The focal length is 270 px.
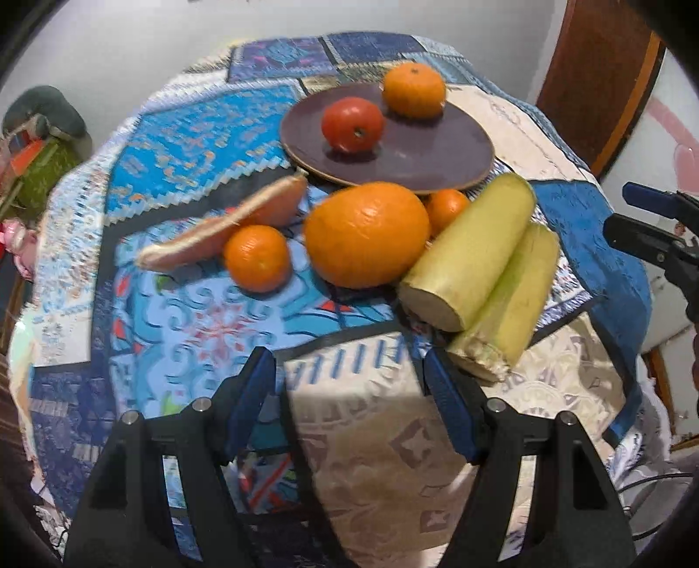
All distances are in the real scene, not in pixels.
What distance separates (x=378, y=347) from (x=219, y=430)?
0.272 feet

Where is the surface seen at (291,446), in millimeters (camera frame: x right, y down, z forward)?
(-26, 74, 102)

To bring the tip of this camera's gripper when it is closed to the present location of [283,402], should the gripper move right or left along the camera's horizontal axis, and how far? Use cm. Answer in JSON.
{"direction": "left", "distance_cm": 3.1}

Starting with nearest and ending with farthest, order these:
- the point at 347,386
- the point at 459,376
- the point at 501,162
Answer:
the point at 459,376, the point at 347,386, the point at 501,162

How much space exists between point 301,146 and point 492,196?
0.152 meters

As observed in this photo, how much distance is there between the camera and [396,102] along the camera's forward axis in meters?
0.217

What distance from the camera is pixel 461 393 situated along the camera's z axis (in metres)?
0.079

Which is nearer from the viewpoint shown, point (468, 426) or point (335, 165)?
point (468, 426)

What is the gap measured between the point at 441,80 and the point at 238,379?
29.9 centimetres

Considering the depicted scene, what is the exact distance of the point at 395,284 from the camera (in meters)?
0.145

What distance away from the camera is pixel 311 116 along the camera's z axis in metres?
0.222

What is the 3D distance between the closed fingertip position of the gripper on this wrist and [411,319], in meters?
0.036

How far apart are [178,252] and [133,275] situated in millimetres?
66

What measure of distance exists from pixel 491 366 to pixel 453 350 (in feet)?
0.060

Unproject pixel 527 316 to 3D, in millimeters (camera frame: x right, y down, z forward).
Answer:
(84, 16, 107)

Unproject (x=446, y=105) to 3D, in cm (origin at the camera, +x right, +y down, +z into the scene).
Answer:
(10.8, -19.9, 24.2)

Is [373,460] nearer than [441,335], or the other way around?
[373,460]

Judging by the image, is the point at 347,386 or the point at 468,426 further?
the point at 347,386

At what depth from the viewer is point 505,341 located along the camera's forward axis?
0.099 m

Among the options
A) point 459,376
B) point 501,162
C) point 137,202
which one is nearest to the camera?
point 459,376

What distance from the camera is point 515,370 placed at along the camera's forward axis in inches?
4.63

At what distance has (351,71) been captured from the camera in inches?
14.93

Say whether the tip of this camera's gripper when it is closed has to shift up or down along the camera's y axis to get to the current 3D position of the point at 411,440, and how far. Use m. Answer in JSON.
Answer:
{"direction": "down", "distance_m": 0.034}

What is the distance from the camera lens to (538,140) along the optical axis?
0.271 meters

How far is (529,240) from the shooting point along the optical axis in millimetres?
134

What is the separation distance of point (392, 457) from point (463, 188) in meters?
0.173

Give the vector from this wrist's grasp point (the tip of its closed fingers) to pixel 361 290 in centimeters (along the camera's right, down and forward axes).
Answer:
(0.6, -3.0, 1.5)
